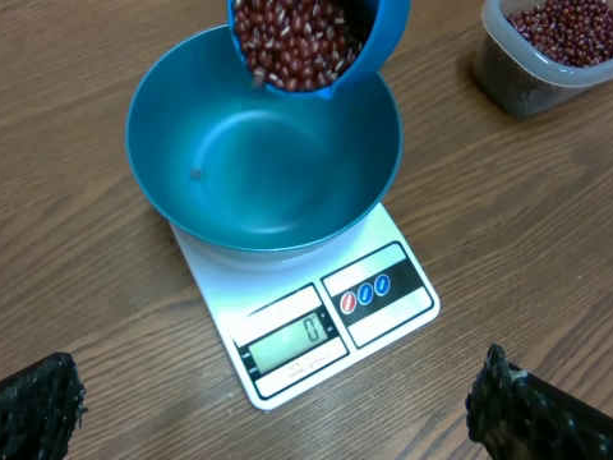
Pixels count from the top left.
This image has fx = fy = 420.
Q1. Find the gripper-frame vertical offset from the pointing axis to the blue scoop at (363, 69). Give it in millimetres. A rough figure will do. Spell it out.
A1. Up by fifty-five millimetres

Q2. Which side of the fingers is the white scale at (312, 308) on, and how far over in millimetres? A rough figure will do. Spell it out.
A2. Right by twenty millimetres

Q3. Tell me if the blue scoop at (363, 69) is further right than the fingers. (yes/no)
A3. Yes

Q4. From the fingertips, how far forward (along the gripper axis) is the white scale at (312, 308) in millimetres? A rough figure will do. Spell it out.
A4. One hundred sixty-six millimetres

